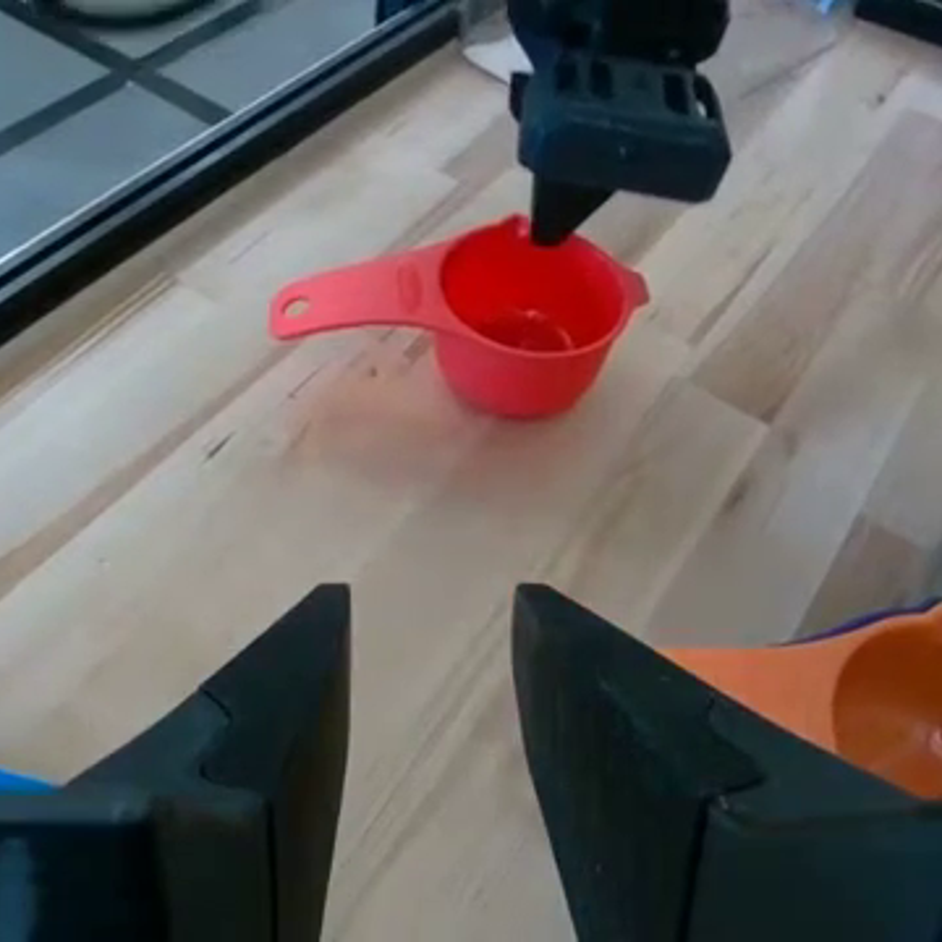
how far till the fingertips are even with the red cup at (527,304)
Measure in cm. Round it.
Approximately 27 centimeters.
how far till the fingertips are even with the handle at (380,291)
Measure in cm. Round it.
Approximately 23 centimeters.
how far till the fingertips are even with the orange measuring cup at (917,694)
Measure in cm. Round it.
Approximately 12 centimeters.
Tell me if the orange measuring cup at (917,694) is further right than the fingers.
Yes
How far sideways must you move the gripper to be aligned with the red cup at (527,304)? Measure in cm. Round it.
Should be 6 centimeters right.
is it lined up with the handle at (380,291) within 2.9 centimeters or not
Yes
